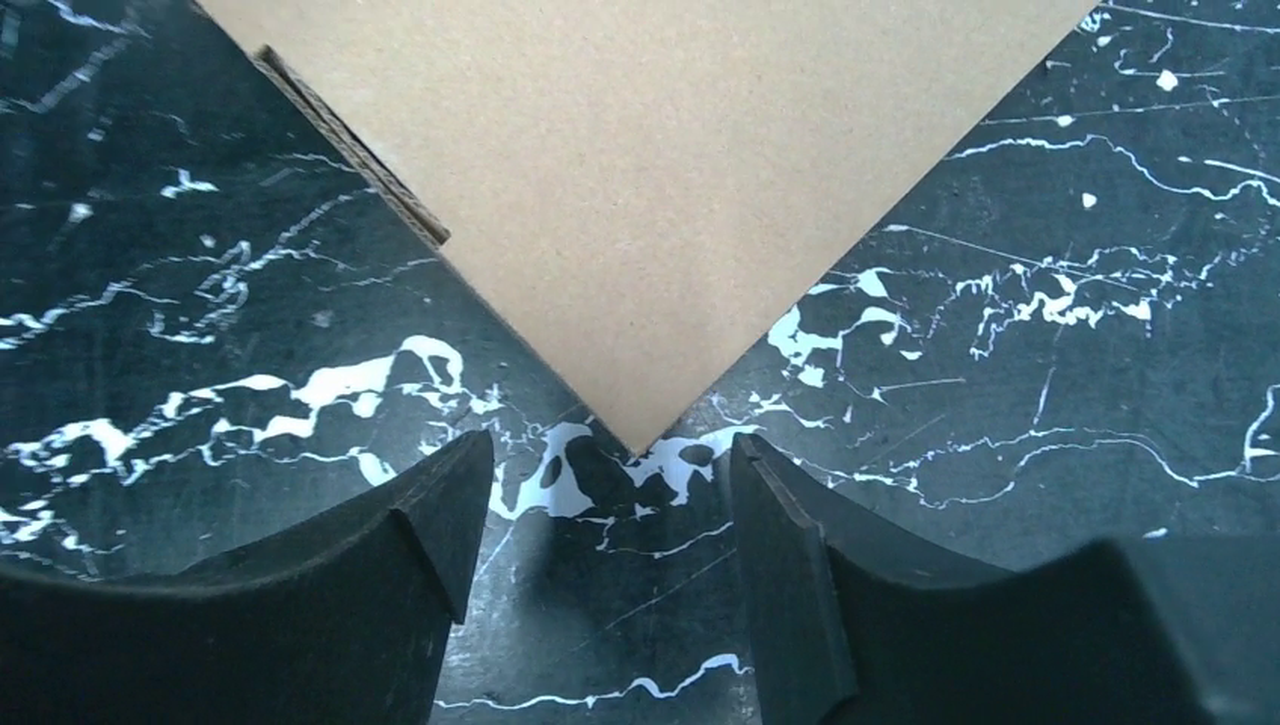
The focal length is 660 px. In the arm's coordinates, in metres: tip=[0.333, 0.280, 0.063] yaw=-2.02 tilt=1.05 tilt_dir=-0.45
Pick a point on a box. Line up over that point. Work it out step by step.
Box: at (651, 151)
Spot straight below the gripper: (606, 446)
Error right in the image: about 0.010 m
Error up in the image: about 0.062 m
Image right, in the arm's axes = (cos(yaw), sin(yaw)) = (cos(-2.02), sin(-2.02)) = (-0.434, -0.901)
Image up, in the arm's axes = (-sin(yaw), cos(yaw)) = (0.901, -0.434)
Move = error right * image right + error up * image up = 0.010 * (-0.434, -0.901) + 0.062 * (0.901, -0.434) = (0.052, -0.036) m
Target = tip + move = (0.333, 0.280) + (0.052, -0.036) = (0.385, 0.244) m
Distance to move = sqrt(0.052^2 + (-0.036)^2) = 0.063 m
Lined up before the move (within 0.02 m)? 0.063 >= 0.02, so no
